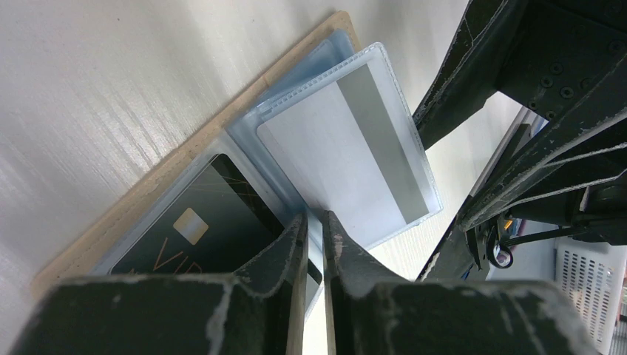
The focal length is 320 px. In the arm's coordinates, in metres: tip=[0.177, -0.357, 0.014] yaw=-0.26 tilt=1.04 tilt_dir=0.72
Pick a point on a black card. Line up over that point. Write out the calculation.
Black card: at (218, 225)
Going straight down, the gripper lands at: (301, 215)
Gap right in the picture: about -0.047 m
Gap up in the picture: about 0.004 m
Picture right, in the arm's axes = (cos(yaw), sin(yaw)) = (cos(-0.26), sin(-0.26)) = (0.966, -0.257)
Picture up, in the arm's axes = (-sin(yaw), cos(yaw)) = (0.257, 0.966)
Move = gap right * picture right + gap up * picture up = -0.047 * (0.966, -0.257) + 0.004 * (0.257, 0.966) = (-0.044, 0.016) m
Goal = tip + move = (0.177, -0.357) + (-0.044, 0.016) = (0.133, -0.341) m
Length of the move = sqrt((-0.044)^2 + 0.016^2) = 0.047 m
Lined up already (within 0.02 m)? 0.047 >= 0.02, so no
